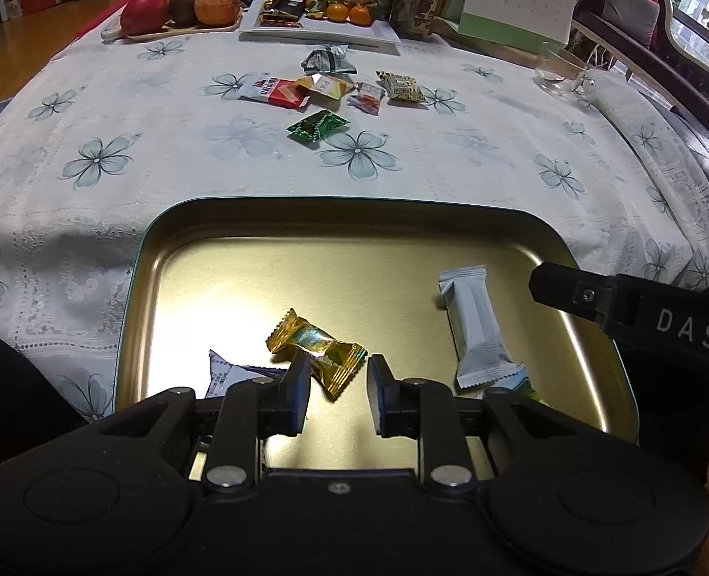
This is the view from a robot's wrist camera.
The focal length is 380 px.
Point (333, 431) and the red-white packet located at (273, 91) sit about 35.1 cm from each other.
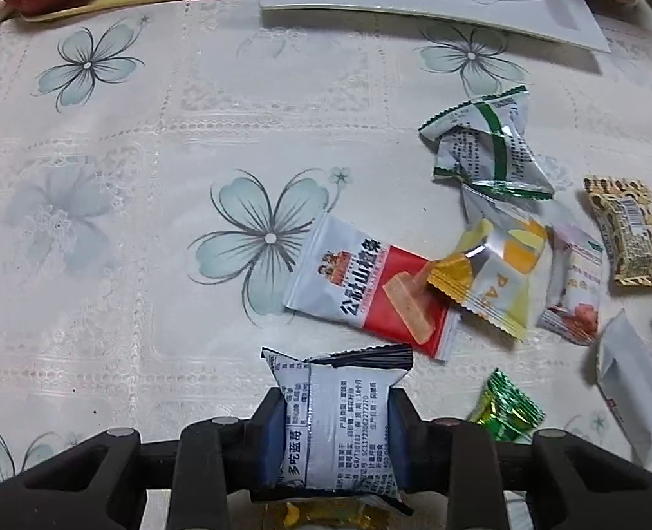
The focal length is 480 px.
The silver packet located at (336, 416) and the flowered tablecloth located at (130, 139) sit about 20.2 cm from each other.
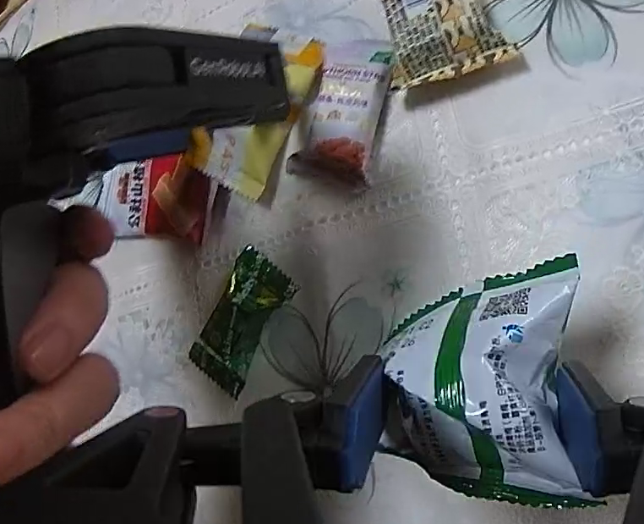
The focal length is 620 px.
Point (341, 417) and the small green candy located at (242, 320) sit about 15.7 cm from each other.
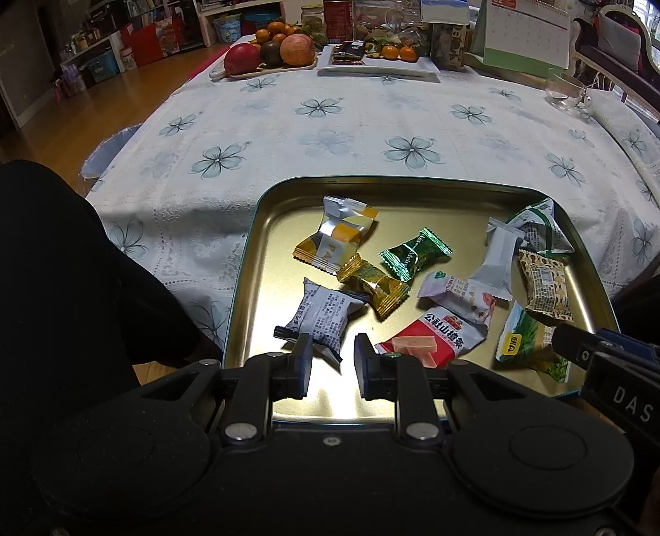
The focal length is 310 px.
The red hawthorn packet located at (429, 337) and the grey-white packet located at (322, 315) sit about 7.9 cm from each other.
